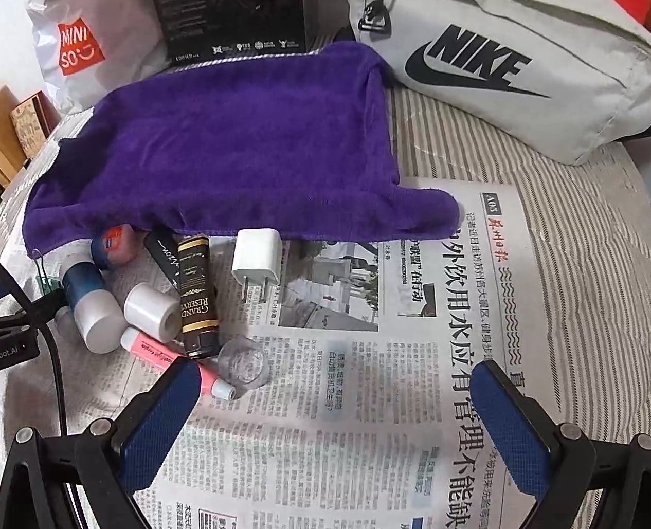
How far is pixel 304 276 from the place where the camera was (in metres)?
0.204

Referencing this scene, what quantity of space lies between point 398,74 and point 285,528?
1.288 feet

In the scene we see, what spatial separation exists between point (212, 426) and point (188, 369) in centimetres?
8.2

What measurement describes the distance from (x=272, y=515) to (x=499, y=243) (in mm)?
228

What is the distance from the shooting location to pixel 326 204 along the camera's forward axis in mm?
187

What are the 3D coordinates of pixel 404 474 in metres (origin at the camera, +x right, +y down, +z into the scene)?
(0.042, 0.113, 0.139)

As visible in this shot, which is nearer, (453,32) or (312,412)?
(312,412)

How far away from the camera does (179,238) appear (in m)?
0.223

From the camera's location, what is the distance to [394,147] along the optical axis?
26.0 cm

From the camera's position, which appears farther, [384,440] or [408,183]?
[408,183]

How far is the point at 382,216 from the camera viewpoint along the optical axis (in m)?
0.189

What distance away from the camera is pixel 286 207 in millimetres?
191

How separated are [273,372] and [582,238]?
0.270 metres

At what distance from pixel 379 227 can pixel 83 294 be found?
20.5 centimetres

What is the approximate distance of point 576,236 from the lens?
20.8 centimetres

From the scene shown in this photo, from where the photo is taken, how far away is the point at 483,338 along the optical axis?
17.4cm

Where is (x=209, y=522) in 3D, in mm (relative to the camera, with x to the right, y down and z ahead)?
(-68, 146, 127)

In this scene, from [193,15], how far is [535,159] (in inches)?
18.14

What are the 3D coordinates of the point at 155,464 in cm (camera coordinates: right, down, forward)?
(-4.8, 5.6, 6.6)

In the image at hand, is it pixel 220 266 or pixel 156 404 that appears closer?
pixel 156 404

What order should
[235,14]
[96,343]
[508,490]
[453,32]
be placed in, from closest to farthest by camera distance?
[508,490]
[96,343]
[453,32]
[235,14]

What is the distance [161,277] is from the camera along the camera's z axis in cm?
20.9

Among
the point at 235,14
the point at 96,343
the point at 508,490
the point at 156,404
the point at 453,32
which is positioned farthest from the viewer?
the point at 235,14
